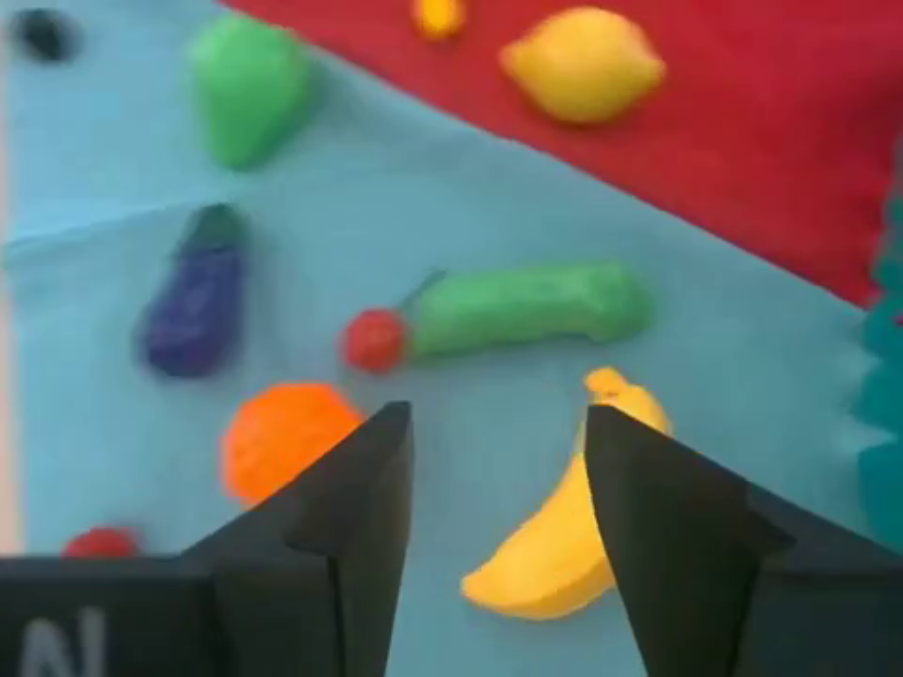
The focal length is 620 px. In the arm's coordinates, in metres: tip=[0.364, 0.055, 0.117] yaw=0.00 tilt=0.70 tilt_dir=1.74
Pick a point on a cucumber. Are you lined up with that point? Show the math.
Cucumber: at (522, 307)
Going straight down, the gripper lands at: (526, 496)
Offset right in the picture ≈ 0.001 m
Offset up in the picture ≈ 0.064 m
Picture right, in the arm's axes = (cos(yaw), sin(yaw)) = (cos(0.00), sin(0.00)) = (1.000, 0.000)
Picture up, in the arm's axes = (-sin(yaw), cos(yaw)) = (0.000, 1.000)
Move = offset right × picture right + offset up × picture up = 0.001 × (1.000, 0.000) + 0.064 × (0.000, 1.000) = (0.001, 0.064) m
New position = tip + move = (0.364, 0.055) + (0.001, 0.064) = (0.365, 0.119) m
Distance to move = √(0.001² + 0.064²) = 0.064 m
Lined up (within 0.02 m)? 0.064 ≥ 0.02, so no
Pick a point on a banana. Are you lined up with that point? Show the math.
Banana: at (555, 527)
Going straight down, the gripper lands at: (526, 496)
Offset right in the picture ≈ 0.010 m
Offset up in the picture ≈ -0.011 m
Picture right, in the arm's axes = (cos(yaw), sin(yaw)) = (cos(0.00), sin(0.00)) = (1.000, 0.000)
Picture up, in the arm's axes = (-sin(yaw), cos(yaw)) = (0.000, 1.000)
Move = offset right × picture right + offset up × picture up = 0.010 × (1.000, 0.000) + (-0.011) × (0.000, 1.000) = (0.010, -0.011) m
New position = tip + move = (0.364, 0.055) + (0.010, -0.011) = (0.374, 0.044) m
Distance to move = √(0.010² + (-0.011)²) = 0.015 m
Lined up (within 0.02 m)? 0.015 < 0.02, so yes
